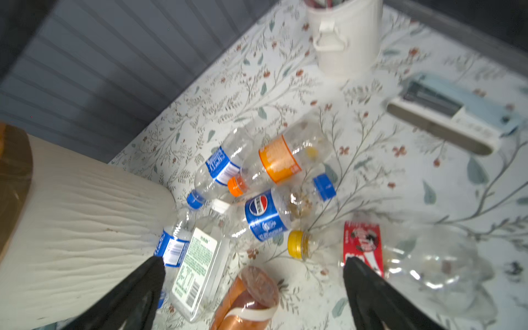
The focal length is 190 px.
The photo shows the stapler, relative to the blue-capped bottle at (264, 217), on the right.
Along the image's vertical axis, the stapler is displaced from the blue-capped bottle in this direction: up.
